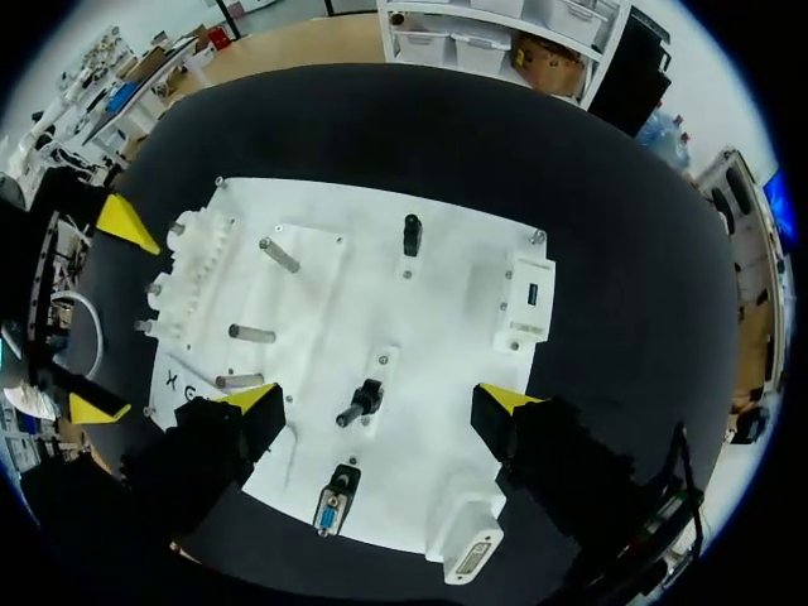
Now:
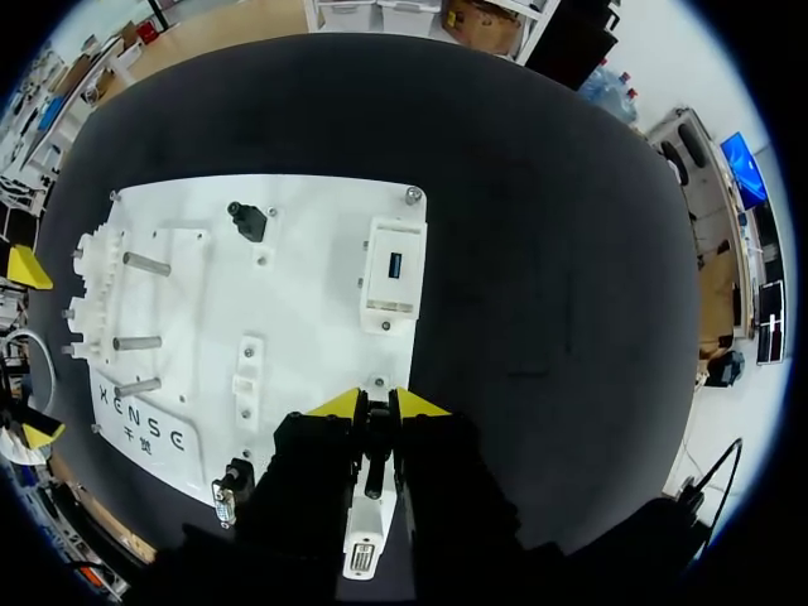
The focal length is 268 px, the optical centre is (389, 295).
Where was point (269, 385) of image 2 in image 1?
[395, 392]
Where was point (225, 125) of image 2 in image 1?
[351, 139]
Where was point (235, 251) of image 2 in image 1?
[377, 261]
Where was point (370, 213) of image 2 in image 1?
[504, 247]
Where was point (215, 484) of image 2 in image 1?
[327, 489]
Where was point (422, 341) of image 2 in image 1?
[535, 362]
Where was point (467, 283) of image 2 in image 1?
[571, 316]
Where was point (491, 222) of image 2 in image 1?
[590, 266]
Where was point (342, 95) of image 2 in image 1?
[466, 133]
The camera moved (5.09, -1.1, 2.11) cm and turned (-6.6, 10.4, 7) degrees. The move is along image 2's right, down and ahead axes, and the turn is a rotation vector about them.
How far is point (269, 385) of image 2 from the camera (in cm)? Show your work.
Same point in image 1: (395, 392)
Lens distortion: too large to triangulate
Estimated depth ≈ 13.5 cm
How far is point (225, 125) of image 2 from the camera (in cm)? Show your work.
Same point in image 1: (351, 139)
Lens distortion: too large to triangulate
Estimated depth ≈ 16.0 cm
